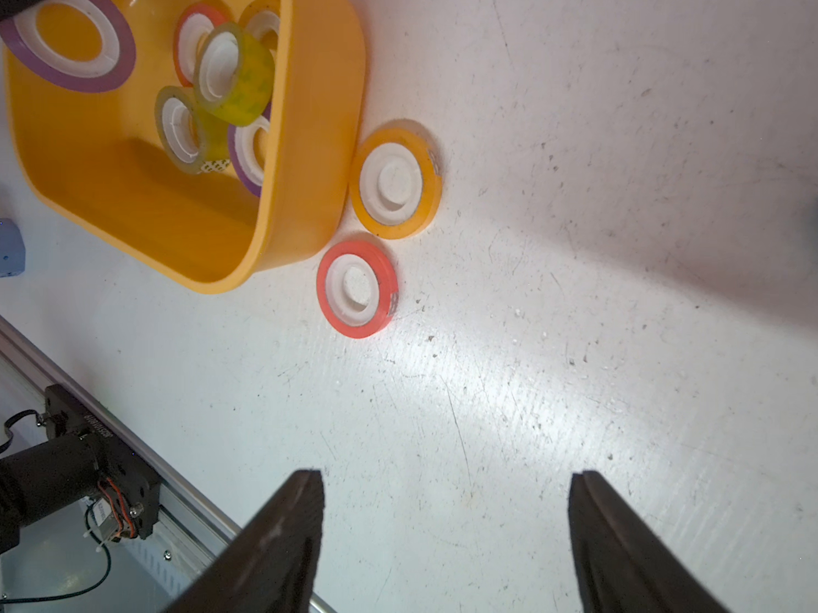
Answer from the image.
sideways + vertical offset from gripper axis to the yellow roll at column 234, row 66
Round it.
Left 0.13 m / up 0.10 m
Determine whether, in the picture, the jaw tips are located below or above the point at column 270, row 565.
Above
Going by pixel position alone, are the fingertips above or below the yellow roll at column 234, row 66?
Below
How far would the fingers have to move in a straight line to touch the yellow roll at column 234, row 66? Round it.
Roughly 0.24 m
